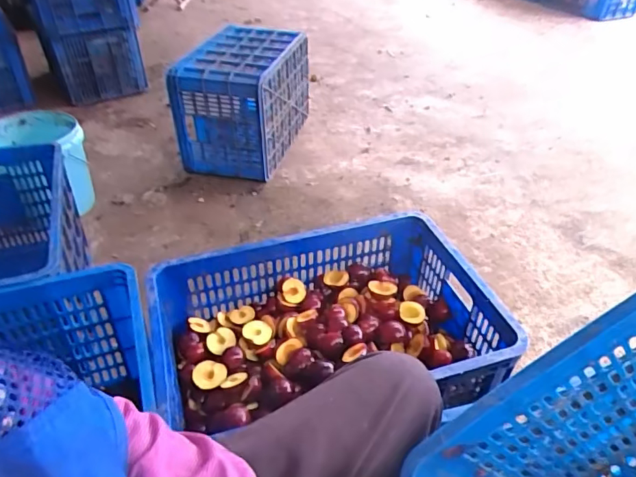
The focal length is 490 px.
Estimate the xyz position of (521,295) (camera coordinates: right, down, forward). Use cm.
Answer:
(50.7, 14.3, 121.1)

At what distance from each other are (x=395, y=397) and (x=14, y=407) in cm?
36.4

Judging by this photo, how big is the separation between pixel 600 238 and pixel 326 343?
99.5 cm

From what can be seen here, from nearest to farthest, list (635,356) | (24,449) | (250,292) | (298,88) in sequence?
(24,449) < (635,356) < (250,292) < (298,88)

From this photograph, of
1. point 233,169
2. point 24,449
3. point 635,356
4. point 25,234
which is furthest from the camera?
point 233,169

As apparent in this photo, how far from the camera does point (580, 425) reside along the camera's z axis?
0.557 metres

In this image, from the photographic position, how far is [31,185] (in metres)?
1.250

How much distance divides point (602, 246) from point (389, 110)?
3.407ft

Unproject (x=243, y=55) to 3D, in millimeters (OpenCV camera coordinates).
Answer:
(-255, -628, 1661)

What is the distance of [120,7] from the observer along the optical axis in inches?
79.02

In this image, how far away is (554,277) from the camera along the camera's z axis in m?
1.264

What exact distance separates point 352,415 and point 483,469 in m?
0.168

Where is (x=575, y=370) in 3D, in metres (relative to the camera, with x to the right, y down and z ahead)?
(0.251, 0.129, 0.473)

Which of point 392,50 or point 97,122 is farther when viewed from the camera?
point 392,50

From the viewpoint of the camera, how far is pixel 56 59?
80.83 inches

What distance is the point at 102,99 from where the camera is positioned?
2.150 m

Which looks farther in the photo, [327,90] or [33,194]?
[327,90]

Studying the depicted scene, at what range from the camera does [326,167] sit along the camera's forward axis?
1693 millimetres

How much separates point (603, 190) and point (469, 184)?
1.473ft

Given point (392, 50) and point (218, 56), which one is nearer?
point (218, 56)

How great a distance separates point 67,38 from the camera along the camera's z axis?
200.0 centimetres

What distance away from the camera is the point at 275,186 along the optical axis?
1.638 meters

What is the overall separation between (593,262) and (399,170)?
665mm
